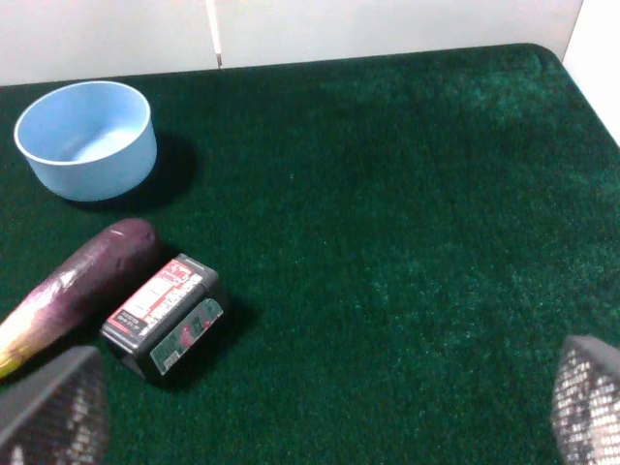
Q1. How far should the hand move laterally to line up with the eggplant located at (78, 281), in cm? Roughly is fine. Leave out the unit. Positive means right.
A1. -17

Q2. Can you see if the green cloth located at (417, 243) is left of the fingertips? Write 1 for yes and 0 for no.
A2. 0

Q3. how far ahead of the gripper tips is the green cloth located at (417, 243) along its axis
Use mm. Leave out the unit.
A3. 341

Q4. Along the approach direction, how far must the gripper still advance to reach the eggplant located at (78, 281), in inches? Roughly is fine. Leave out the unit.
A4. 11

